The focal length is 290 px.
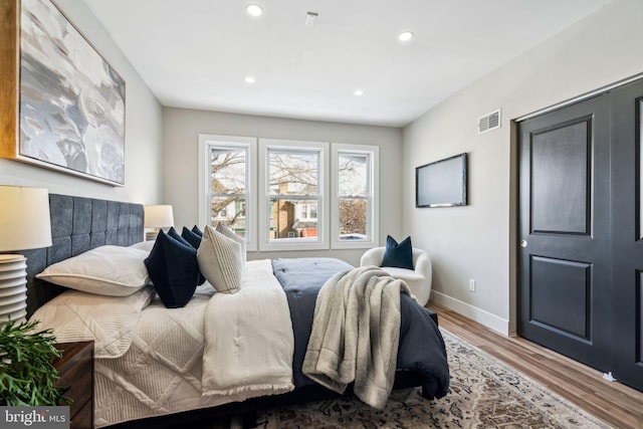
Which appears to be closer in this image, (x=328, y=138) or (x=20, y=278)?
(x=20, y=278)

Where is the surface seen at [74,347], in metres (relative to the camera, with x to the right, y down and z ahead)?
(-0.96, 0.51, 1.12)

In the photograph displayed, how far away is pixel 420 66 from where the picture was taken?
9.34ft

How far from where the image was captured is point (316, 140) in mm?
4344

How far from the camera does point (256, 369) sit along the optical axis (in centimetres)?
144

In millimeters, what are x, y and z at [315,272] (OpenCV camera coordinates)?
(-43, 451, 2229)

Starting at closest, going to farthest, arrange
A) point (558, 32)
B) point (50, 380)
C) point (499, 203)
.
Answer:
point (50, 380)
point (558, 32)
point (499, 203)

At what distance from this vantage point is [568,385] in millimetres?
1968

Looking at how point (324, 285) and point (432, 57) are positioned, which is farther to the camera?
point (432, 57)

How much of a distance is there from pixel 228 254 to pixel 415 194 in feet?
10.7

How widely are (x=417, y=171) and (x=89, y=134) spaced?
3791 mm

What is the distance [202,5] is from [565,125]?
9.68 feet

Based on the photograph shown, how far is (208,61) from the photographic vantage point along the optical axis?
2.75m

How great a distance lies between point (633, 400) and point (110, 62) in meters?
4.39

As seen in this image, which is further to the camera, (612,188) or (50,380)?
(612,188)

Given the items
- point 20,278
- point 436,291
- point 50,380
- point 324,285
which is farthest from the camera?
point 436,291

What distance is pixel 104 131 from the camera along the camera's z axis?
216 centimetres

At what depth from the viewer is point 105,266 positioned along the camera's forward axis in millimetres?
1456

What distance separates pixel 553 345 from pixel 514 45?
2611 millimetres

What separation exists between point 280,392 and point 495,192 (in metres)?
2.72

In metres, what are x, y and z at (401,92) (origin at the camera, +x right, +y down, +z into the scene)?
(0.95, -1.45, 3.43)

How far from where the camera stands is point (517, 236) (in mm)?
2795

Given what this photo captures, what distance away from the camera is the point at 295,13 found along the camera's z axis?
2.09m
